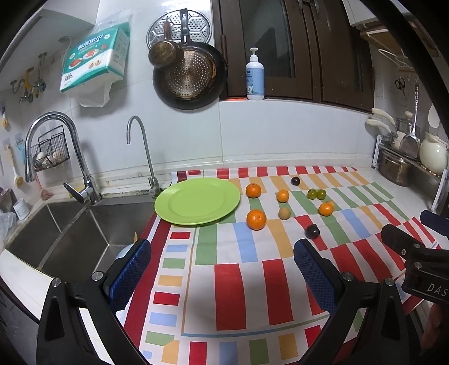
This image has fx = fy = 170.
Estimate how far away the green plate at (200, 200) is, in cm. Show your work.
Real size: about 21.7 cm
Edge pixels: (155, 209), (239, 192)
Size in pixels = sqrt((239 - 155)^2 + (209 - 192)^2) = 86 px
Depth = focal length * real size / size in pixels = 170 * 21.7 / 86 = 42.9 cm
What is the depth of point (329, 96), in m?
0.53
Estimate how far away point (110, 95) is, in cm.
43.7
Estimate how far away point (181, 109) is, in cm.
48.9
